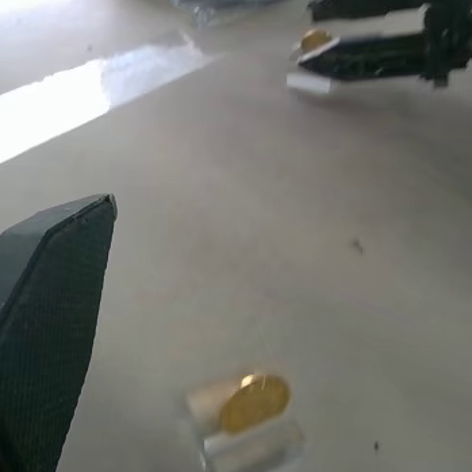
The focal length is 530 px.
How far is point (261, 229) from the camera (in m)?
0.268
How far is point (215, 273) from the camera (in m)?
0.243
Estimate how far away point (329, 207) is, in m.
0.283
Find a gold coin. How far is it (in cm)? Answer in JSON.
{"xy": [261, 396], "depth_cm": 18.4}
